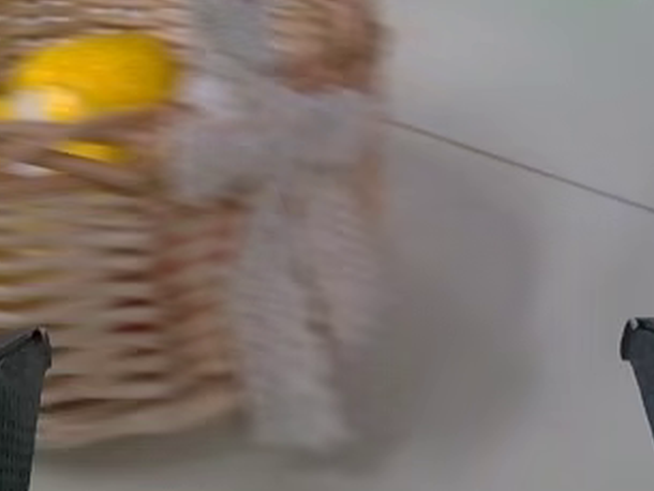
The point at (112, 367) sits 19.7 centimetres from the camera.
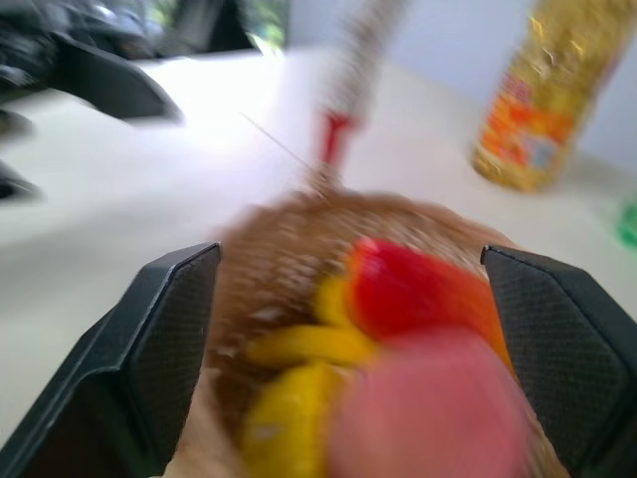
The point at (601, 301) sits 6.7 centimetres from the camera.
